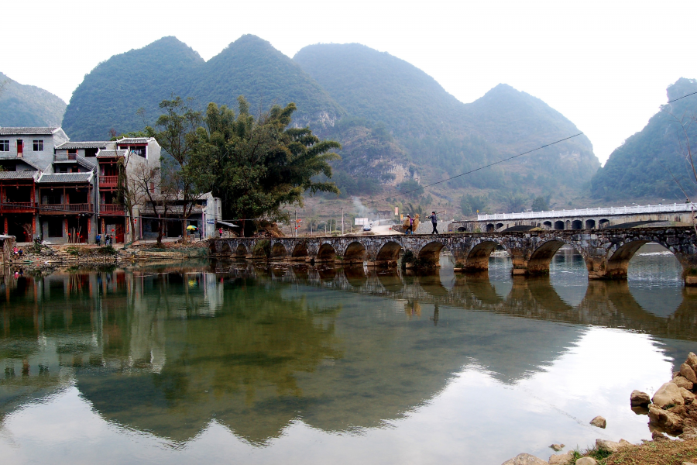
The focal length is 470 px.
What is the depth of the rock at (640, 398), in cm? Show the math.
Endpoints: (629, 398), (650, 398)
Real size ≈ 31.7 cm
Size in the image = 650 − 629 = 21 px
Depth = focal length × real size ÷ size in the image = 470 × 31.7 ÷ 21 = 709.5 cm
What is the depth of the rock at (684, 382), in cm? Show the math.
Endpoints: (674, 377), (692, 389)
Real size ≈ 32.5 cm
Size in the image = √((692 − 674)² + (389 − 377)²) = 22 px
Depth = focal length × real size ÷ size in the image = 470 × 32.5 ÷ 22 = 694.3 cm
